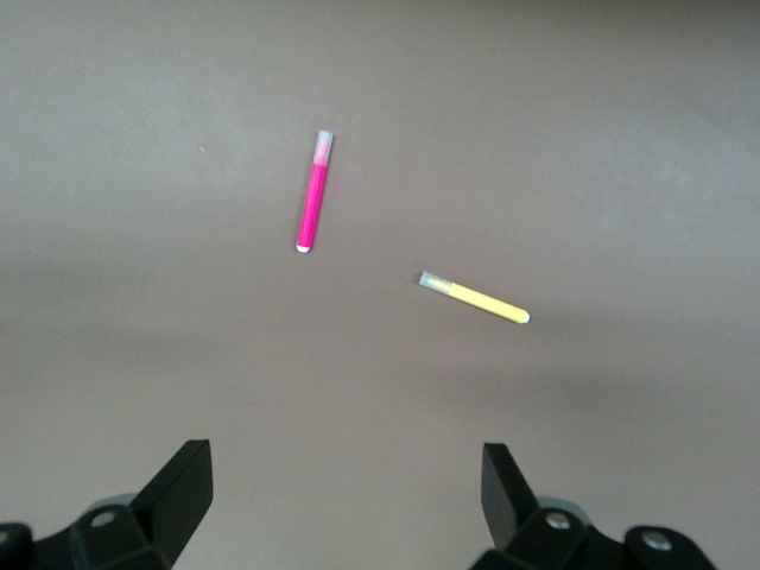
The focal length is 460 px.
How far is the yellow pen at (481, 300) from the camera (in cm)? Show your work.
Physical size: about 13.5 cm
Endpoints: (420, 277), (529, 319)
Apparent size = sqrt((529 - 420)^2 + (319 - 277)^2) = 117 px
Distance = focal length * physical size / apparent size = 460 * 13.5 / 117 = 53.1 cm
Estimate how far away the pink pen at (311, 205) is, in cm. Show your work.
Physical size: about 13.4 cm
Endpoints: (302, 252), (326, 132)
Apparent size = sqrt((326 - 302)^2 + (252 - 132)^2) = 122 px
Distance = focal length * physical size / apparent size = 460 * 13.4 / 122 = 50.5 cm
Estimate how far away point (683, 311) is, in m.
0.533
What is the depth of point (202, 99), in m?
0.501
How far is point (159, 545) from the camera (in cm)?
11.7
